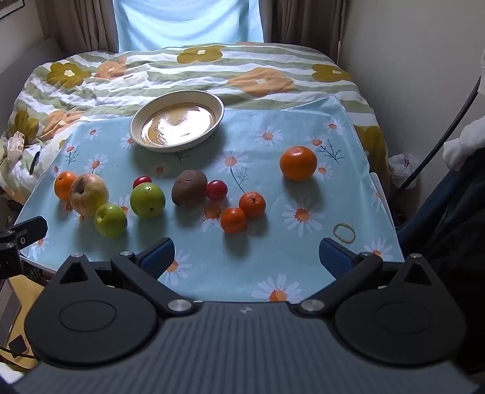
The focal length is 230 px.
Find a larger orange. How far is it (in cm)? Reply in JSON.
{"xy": [298, 162], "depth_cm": 34.1}
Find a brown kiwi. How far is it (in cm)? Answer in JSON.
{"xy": [189, 187], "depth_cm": 32.5}
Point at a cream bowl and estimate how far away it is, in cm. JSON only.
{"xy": [218, 104], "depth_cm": 45.5}
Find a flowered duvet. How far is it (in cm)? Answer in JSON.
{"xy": [258, 70], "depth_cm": 97.5}
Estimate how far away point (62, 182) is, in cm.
32.0
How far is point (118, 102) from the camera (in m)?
0.880
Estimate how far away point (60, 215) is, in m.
0.325
